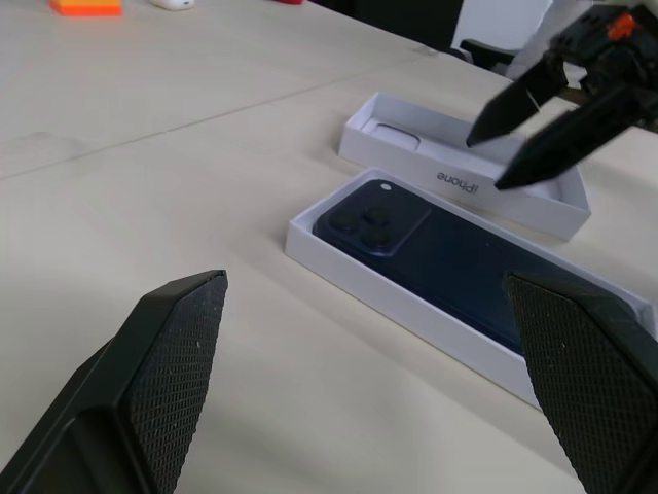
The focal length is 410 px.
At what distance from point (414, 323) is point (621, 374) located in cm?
11.3

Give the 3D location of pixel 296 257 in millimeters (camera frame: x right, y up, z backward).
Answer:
(-16, -4, -190)

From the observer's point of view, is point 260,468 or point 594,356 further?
point 260,468

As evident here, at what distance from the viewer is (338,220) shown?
0.645 feet

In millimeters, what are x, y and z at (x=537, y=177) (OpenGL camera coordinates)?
(116, 40, -224)

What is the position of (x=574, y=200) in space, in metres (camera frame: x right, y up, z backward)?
(0.171, 0.034, -0.280)

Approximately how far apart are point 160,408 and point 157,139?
21.9 cm

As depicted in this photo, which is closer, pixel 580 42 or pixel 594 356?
pixel 594 356

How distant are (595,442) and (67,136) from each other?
271mm

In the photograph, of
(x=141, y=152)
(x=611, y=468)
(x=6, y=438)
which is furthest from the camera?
(x=141, y=152)

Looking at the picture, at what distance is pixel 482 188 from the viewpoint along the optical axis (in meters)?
0.272

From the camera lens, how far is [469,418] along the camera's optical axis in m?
0.151

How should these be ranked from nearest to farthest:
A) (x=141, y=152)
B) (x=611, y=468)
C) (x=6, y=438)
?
(x=611, y=468) → (x=6, y=438) → (x=141, y=152)

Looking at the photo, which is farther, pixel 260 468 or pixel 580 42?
pixel 580 42

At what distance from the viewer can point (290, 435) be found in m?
0.125

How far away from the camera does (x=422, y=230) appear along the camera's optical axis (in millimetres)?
212

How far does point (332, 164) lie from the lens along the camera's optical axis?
10.75 inches

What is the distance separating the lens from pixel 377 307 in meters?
0.180

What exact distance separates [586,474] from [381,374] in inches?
3.63

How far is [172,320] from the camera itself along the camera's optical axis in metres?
0.070

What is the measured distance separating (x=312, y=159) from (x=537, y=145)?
136mm

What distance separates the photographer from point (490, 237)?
0.734ft

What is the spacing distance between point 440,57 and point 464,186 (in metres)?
0.414
